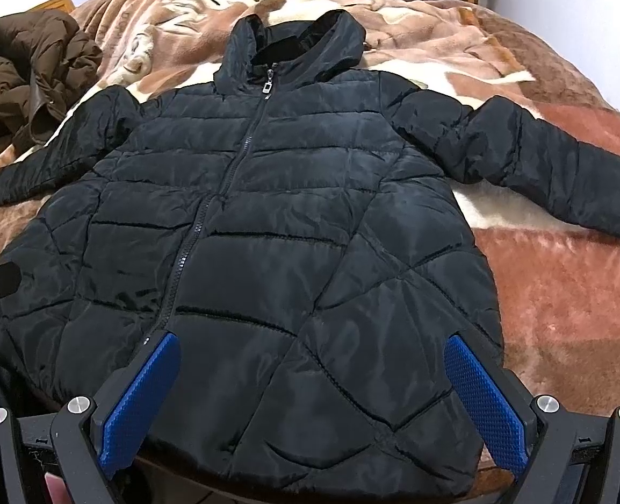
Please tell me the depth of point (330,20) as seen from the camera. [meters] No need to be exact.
Looks like 0.50 meters.

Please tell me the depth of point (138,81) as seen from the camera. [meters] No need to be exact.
Looks like 0.62 meters.

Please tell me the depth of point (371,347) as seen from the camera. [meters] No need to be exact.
Looks like 0.20 meters.

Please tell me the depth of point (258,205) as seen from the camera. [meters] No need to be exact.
Looks like 0.30 meters.

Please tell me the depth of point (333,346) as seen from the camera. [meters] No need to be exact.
Looks like 0.20 meters.

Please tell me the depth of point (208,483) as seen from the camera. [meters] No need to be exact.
Looks like 0.17 meters.

